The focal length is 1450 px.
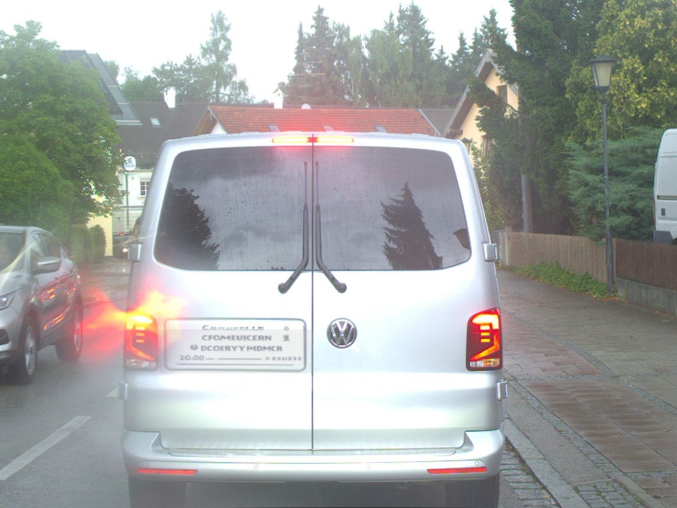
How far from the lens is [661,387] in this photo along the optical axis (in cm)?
1339

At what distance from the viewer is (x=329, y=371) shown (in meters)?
6.58

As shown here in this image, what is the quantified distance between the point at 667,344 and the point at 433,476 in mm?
11128

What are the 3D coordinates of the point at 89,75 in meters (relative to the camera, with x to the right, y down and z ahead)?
(-9.65, -6.85, 56.09)

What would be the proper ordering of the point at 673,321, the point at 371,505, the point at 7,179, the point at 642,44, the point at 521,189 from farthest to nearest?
the point at 7,179, the point at 521,189, the point at 642,44, the point at 673,321, the point at 371,505

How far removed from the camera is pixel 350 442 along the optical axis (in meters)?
6.53

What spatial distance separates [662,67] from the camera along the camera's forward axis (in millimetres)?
28033

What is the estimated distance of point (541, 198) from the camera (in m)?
39.7

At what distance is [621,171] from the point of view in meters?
27.4

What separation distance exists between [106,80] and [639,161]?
30.9 metres

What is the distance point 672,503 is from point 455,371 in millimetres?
1887

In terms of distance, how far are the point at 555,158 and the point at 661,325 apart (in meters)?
13.1

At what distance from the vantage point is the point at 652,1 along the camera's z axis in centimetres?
2814

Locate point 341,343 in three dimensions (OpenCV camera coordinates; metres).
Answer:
(0.01, 0.40, 6.50)

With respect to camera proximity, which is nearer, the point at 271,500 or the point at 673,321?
the point at 271,500

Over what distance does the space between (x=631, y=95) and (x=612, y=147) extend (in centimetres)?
121

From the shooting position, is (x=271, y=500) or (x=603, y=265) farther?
(x=603, y=265)

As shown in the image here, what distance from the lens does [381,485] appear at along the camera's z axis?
651 centimetres

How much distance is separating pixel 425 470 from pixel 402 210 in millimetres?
1166

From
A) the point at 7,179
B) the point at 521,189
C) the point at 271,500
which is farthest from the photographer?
the point at 7,179

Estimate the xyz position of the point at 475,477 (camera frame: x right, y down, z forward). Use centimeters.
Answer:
(61, 99, 648)

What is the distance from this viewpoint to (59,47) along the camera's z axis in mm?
53496

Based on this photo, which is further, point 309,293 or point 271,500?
point 271,500
